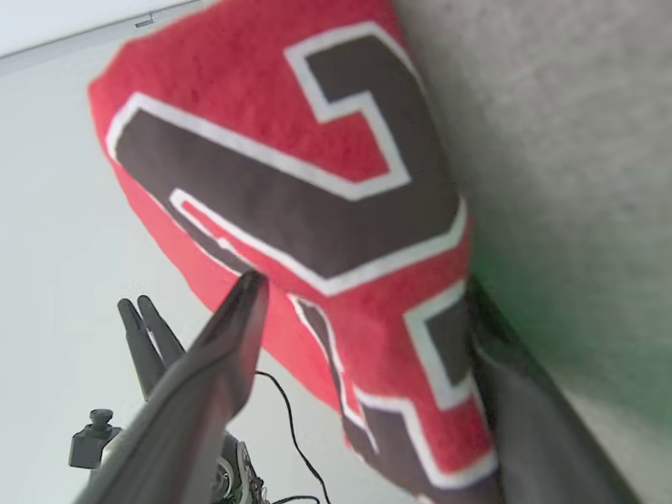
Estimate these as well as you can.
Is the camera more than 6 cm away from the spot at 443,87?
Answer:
yes
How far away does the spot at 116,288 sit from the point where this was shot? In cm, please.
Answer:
roughly 90.9 cm
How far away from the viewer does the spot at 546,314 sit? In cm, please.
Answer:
roughly 10.0 cm
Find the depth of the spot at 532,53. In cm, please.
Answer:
roughly 6.9 cm
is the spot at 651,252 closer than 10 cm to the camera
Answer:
yes
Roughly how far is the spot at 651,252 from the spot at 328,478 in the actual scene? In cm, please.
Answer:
roughly 100.7 cm
